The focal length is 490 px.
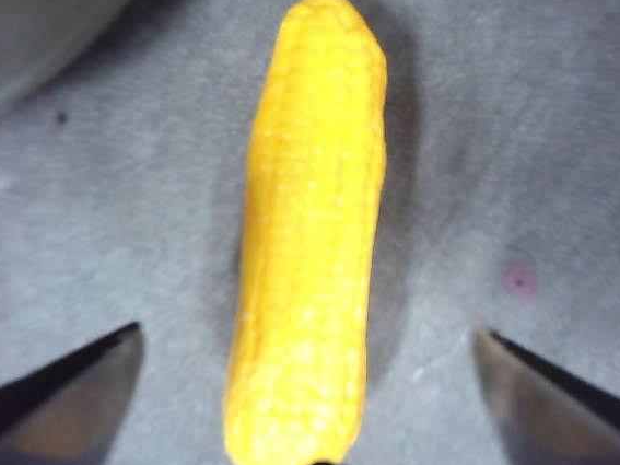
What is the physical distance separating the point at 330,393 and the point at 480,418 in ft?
0.218

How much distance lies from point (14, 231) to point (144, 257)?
0.154 feet

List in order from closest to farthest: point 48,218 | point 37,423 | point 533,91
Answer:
1. point 37,423
2. point 533,91
3. point 48,218

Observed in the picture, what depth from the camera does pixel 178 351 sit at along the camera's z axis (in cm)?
17.3

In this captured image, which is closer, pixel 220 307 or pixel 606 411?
pixel 606 411

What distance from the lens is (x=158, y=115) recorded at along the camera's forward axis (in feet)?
0.537

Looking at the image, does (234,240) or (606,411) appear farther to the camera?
(234,240)

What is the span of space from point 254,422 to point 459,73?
0.388 feet

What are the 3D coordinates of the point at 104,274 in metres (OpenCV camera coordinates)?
(-0.071, 0.014, 0.172)

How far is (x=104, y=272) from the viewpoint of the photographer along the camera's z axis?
17.2cm

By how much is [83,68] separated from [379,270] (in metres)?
0.118

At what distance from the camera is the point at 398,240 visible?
16.0 centimetres

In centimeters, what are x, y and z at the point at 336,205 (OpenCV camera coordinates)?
(0.7, -0.7, 13.2)

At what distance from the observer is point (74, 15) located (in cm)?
12.6

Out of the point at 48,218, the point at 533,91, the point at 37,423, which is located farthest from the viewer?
the point at 48,218

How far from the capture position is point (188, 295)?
17.0 cm

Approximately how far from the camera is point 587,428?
0.289 ft

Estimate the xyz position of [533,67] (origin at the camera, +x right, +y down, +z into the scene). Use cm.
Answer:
(6.7, -5.0, 15.0)

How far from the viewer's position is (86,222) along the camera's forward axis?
0.171 meters

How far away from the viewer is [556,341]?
158 mm

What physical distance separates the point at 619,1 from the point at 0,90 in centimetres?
17.4

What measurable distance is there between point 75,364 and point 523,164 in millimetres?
134

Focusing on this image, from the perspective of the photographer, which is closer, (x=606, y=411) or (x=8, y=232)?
(x=606, y=411)
